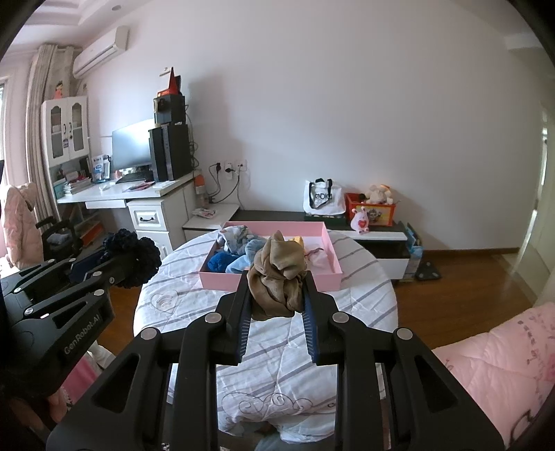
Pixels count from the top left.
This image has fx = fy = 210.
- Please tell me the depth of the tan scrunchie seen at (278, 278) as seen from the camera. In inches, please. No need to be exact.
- Around 4 inches
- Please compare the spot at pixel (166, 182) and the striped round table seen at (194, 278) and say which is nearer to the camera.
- The striped round table seen at (194, 278)
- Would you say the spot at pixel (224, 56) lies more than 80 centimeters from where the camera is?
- Yes
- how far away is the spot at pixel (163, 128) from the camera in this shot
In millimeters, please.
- Around 1141 millimeters
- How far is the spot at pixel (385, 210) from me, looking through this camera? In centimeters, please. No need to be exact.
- Around 132 centimeters
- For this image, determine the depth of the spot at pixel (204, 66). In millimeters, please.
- Around 1227 millimeters
